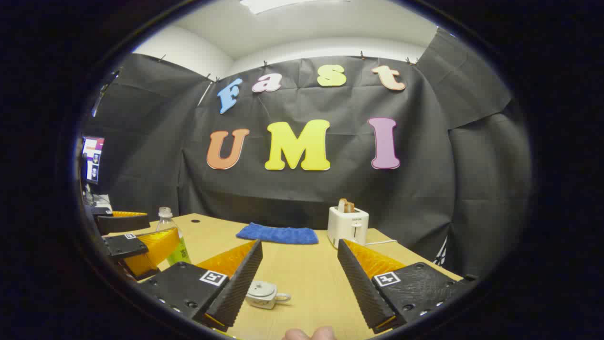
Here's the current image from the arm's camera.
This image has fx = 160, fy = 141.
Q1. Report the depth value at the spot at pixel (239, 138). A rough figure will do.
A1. That's 89 cm.

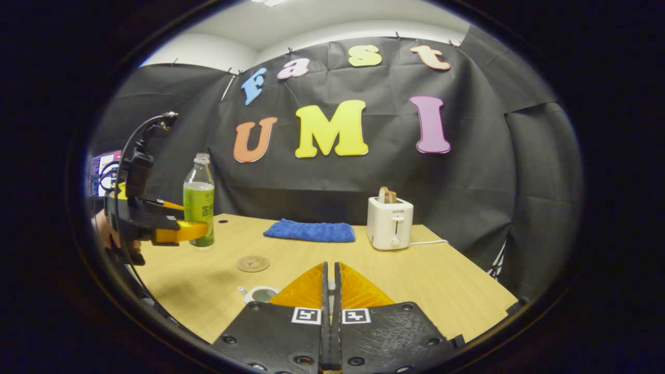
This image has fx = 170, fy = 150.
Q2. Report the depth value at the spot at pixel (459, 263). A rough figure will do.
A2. That's 32 cm.

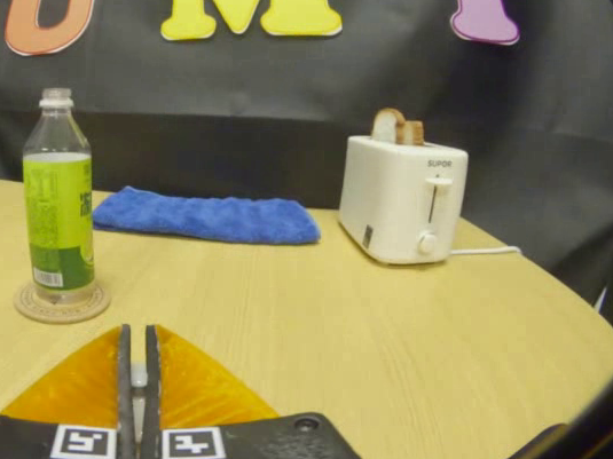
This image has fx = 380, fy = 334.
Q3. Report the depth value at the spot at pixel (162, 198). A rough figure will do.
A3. That's 60 cm.

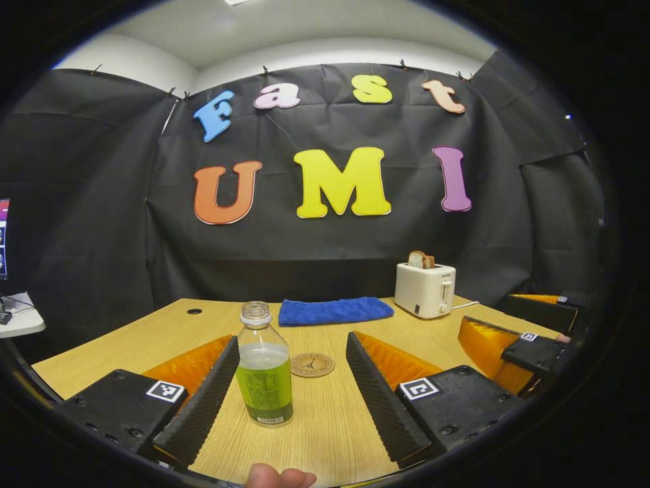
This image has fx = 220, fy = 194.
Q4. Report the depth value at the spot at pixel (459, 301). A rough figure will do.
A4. That's 64 cm.

